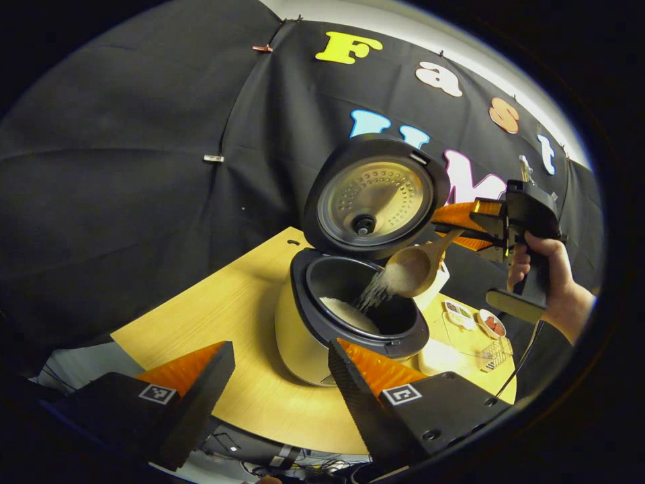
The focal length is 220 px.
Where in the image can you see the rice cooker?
(295, 336)

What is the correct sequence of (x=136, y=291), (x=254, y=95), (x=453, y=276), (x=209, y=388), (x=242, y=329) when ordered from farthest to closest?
(x=453, y=276) → (x=254, y=95) → (x=136, y=291) → (x=242, y=329) → (x=209, y=388)

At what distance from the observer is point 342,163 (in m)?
0.276

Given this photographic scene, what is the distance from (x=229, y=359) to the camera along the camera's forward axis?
11.9cm

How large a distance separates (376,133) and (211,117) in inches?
29.10

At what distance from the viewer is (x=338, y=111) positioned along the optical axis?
75.3 cm

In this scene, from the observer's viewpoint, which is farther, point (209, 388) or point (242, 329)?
point (242, 329)

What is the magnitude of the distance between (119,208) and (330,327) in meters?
0.707

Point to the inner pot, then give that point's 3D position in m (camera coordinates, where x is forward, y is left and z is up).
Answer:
(389, 319), at (0.375, -0.134, -0.165)

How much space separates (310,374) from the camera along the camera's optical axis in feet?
0.784

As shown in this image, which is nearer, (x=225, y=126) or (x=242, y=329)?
(x=242, y=329)

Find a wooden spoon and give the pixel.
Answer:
[411, 269]

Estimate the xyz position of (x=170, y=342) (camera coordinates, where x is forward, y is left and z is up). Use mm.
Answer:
(237, 227, -181)

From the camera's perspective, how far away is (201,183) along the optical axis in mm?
772

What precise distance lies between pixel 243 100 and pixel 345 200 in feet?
2.691

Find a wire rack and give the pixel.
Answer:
[491, 353]

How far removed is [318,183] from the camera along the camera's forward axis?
0.306 m

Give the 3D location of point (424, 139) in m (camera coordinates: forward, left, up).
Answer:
(0.743, -0.458, 0.484)

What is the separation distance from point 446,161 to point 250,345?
995 millimetres

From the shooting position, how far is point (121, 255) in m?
0.497

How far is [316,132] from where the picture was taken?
2.587 feet
